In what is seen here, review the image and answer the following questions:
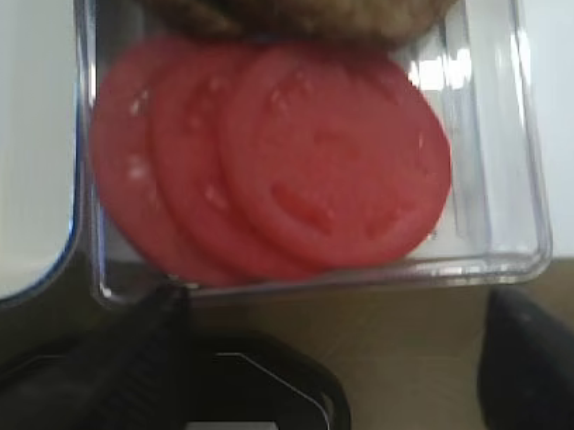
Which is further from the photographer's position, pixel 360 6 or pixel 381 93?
pixel 381 93

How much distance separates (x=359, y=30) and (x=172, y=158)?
0.227 feet

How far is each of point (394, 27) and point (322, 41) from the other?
2.4 cm

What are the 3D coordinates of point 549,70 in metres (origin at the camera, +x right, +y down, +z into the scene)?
(0.097, -0.053, 0.247)

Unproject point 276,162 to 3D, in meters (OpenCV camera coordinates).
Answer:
(-0.003, -0.016, 0.214)

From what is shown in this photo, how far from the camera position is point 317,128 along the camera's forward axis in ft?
0.730

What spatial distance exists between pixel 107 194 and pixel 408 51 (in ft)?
0.391

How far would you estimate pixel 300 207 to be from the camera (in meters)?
0.213

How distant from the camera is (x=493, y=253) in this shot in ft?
0.796

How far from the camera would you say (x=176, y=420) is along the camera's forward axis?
114 millimetres

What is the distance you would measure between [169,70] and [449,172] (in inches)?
3.90

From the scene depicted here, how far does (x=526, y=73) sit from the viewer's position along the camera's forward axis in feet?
0.810

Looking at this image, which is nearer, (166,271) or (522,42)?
(166,271)

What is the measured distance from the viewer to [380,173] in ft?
0.744

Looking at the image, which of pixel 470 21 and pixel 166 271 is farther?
pixel 470 21

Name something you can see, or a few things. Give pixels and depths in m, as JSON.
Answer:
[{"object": "floor", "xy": [407, 415], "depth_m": 0.697}]

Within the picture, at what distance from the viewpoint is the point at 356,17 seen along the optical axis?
20.8 cm

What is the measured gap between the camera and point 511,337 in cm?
10.2
